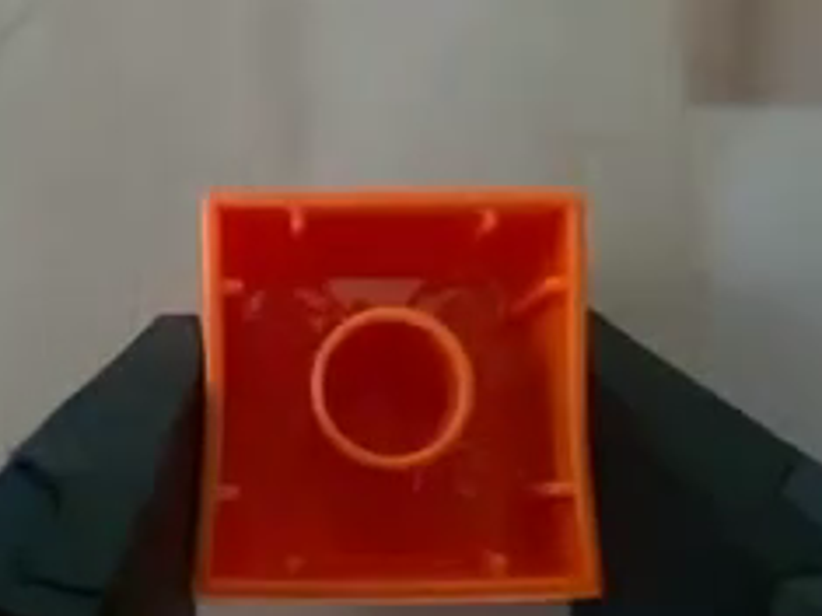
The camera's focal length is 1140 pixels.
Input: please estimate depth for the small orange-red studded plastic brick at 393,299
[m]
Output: I'd estimate 0.09 m.
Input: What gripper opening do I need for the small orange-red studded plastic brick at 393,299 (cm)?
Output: Close to 3 cm.
